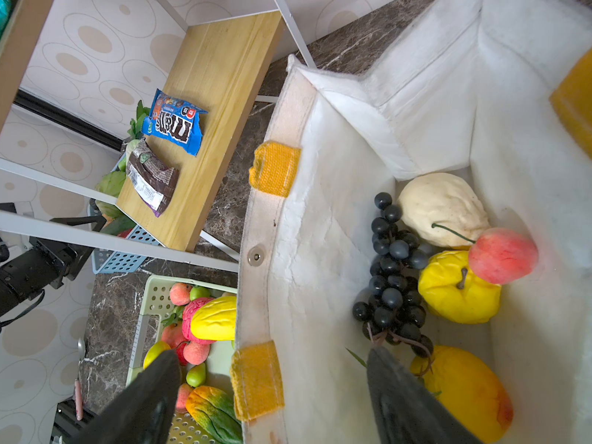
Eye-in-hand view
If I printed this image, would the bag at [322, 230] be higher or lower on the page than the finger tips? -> higher
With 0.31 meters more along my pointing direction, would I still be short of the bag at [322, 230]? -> no
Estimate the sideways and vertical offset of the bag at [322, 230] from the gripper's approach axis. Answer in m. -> right by 0.05 meters; down by 0.03 meters
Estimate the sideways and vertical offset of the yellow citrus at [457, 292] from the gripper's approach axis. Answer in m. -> right by 0.17 meters; down by 0.07 meters
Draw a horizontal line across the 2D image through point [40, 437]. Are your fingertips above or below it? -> above
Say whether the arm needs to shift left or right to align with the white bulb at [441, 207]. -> right
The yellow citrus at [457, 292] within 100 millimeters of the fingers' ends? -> no
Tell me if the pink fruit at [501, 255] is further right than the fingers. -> yes
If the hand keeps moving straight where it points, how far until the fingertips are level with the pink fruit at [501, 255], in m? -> 0.09 meters
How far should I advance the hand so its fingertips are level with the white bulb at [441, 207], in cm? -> 15 centimeters
